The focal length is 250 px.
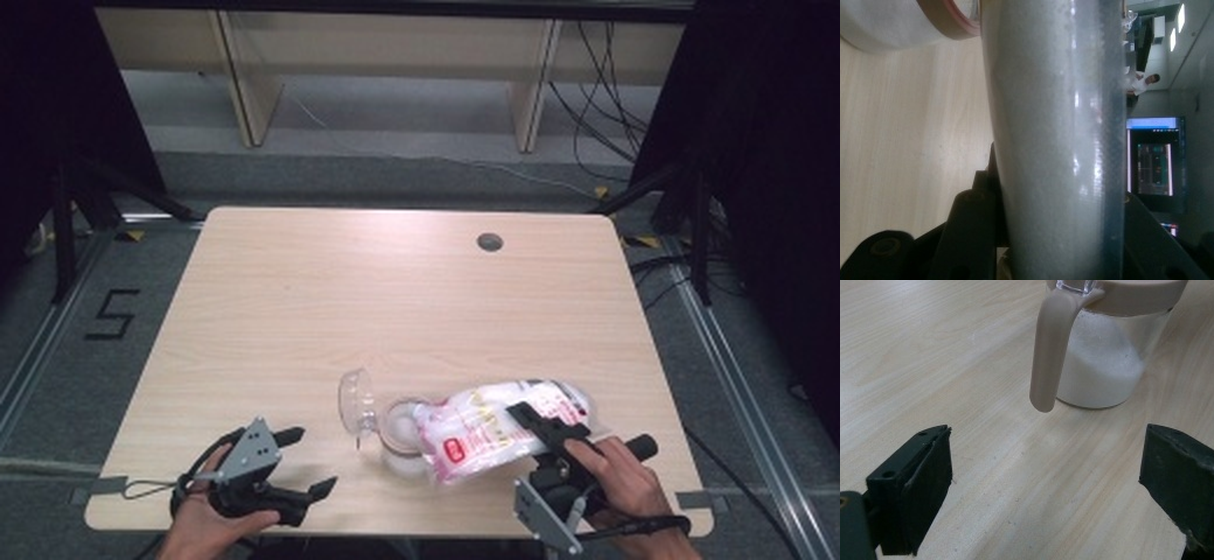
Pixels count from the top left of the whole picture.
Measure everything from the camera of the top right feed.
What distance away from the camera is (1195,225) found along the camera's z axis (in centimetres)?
320.6

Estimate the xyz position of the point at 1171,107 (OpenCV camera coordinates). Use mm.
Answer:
(1793, -402, 3298)

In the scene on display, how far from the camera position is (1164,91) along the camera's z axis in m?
3.295

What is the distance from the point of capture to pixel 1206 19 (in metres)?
3.078

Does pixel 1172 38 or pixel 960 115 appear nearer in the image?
pixel 960 115

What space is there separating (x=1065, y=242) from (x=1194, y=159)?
3.762 meters

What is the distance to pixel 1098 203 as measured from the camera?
6.2 cm

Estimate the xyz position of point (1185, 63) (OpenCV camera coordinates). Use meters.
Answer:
(1.907, -0.927, 3.204)

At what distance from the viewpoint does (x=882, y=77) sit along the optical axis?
0.202 metres

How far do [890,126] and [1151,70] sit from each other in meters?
3.608

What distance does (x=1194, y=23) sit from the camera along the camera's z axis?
10.262ft

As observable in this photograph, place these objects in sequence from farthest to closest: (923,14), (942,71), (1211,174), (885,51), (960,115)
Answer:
1. (1211,174)
2. (960,115)
3. (942,71)
4. (885,51)
5. (923,14)

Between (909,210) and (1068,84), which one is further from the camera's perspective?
(909,210)

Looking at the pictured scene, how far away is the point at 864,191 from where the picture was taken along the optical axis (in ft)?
0.616

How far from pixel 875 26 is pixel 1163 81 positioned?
365.7cm

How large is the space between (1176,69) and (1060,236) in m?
3.766

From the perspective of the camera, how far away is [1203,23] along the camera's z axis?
3100 millimetres
